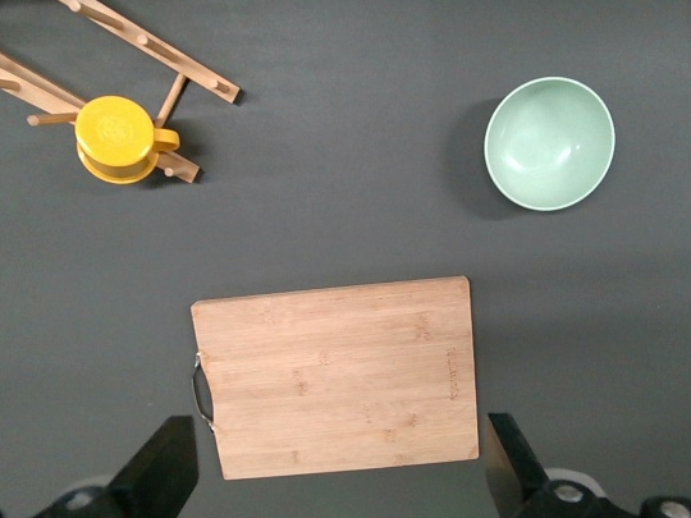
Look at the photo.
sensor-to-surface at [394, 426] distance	24.4 inches.
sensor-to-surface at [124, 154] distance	18.6 inches.
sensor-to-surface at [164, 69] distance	22.0 inches.
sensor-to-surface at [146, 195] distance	23.2 inches.
